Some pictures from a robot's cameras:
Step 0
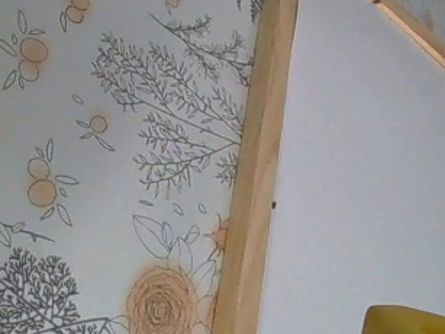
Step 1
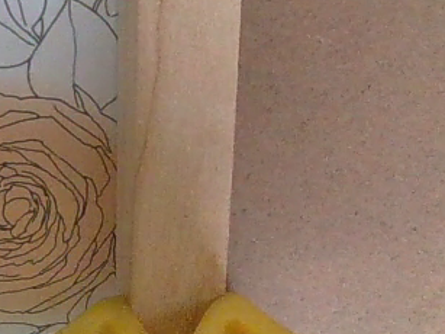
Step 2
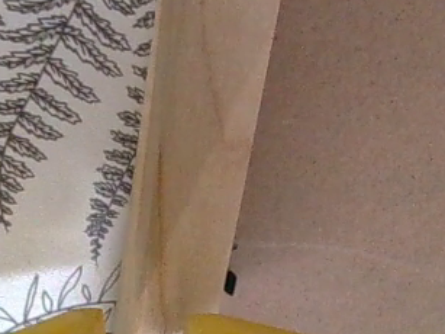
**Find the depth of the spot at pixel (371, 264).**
It's roughly 12.4 centimeters from the lens.

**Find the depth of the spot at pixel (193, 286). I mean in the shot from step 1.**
Approximately 9.2 centimeters.

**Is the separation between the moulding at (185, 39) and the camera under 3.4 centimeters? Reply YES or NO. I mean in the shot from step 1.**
NO

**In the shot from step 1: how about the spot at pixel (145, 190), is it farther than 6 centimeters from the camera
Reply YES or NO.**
YES

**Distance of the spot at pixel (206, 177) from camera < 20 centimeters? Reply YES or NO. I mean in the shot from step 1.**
YES

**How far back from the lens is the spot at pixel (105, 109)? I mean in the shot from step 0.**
I'd estimate 25.3 centimeters.

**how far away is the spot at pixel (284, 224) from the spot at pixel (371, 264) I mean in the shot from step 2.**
It comes to 2.3 centimeters.

